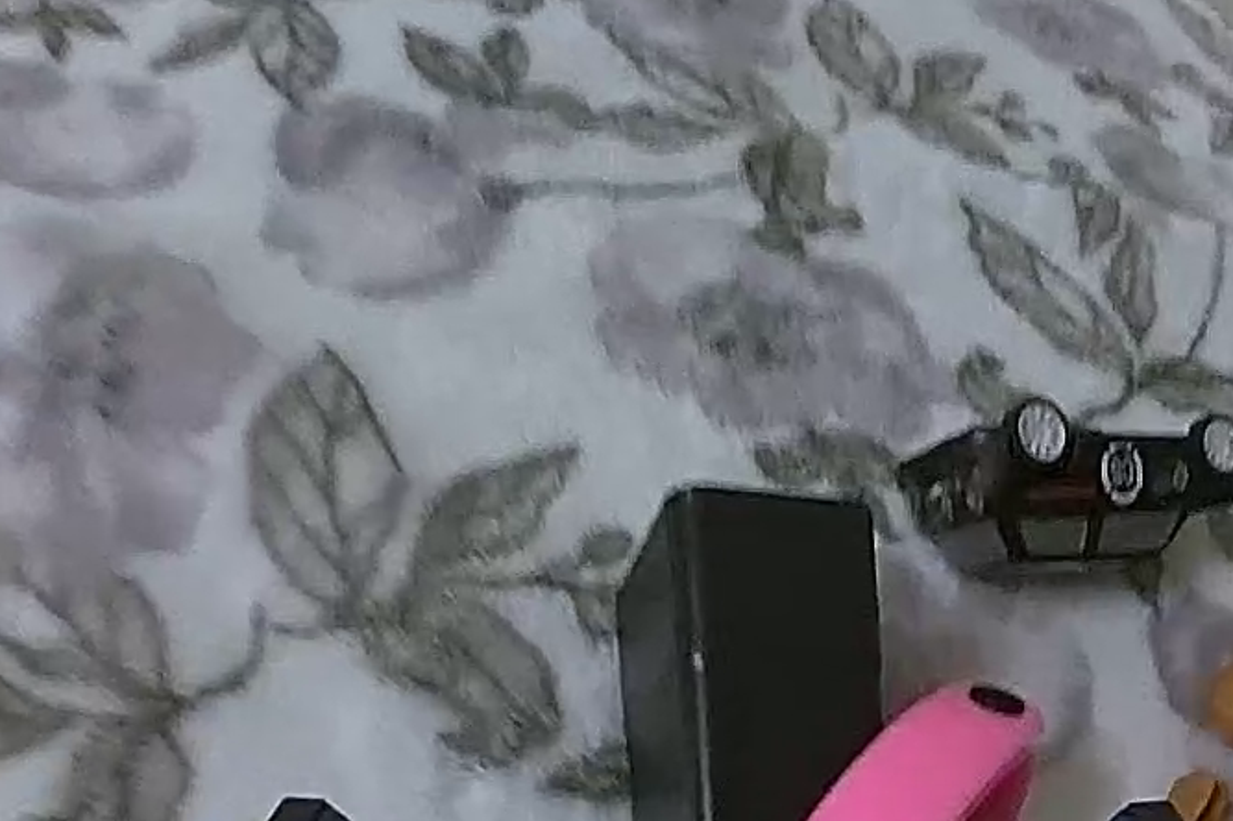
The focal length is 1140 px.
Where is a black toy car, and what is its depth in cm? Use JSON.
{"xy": [1036, 492], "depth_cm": 19.0}
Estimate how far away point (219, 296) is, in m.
0.194
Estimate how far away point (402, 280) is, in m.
0.208
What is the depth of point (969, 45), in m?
0.313
